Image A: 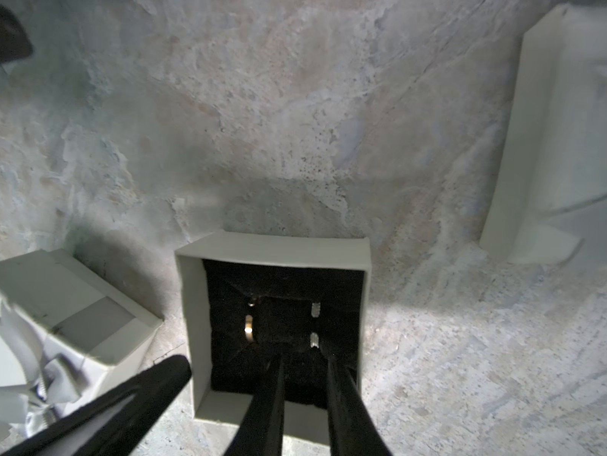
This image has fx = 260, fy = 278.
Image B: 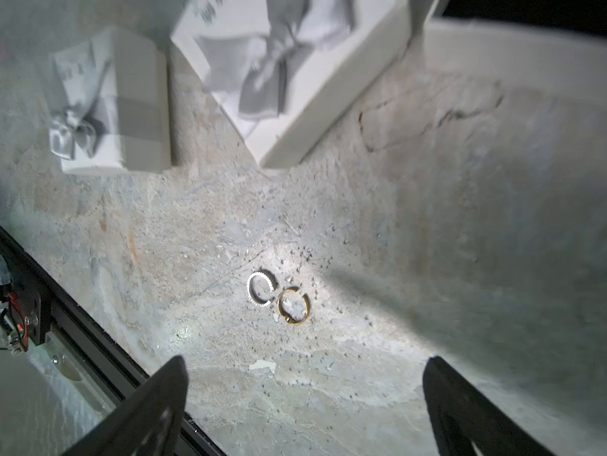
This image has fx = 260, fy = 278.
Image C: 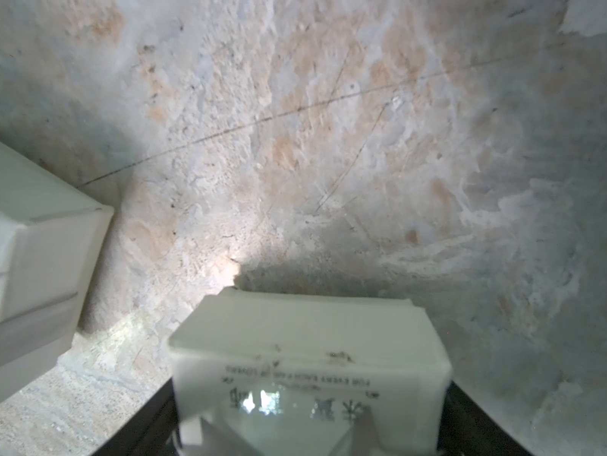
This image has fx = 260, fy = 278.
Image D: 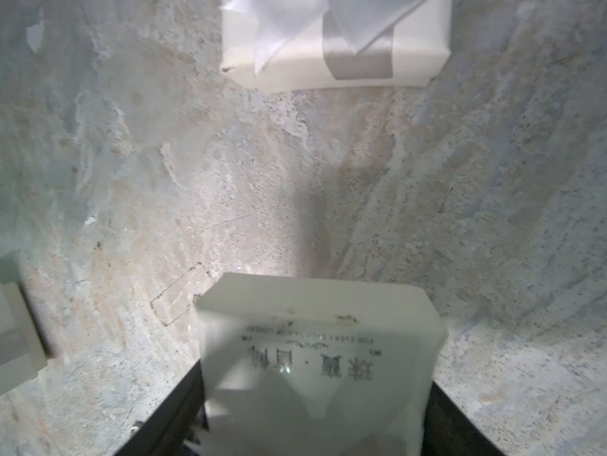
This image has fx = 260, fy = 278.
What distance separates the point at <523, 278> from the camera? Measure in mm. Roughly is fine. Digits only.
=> 107
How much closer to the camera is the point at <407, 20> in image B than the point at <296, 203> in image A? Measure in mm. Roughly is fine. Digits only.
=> 33
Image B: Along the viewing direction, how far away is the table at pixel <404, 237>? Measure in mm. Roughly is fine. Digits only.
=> 120
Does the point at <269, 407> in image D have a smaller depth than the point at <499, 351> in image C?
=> yes
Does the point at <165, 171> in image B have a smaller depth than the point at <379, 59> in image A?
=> no
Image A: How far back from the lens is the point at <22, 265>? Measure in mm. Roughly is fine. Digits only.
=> 124
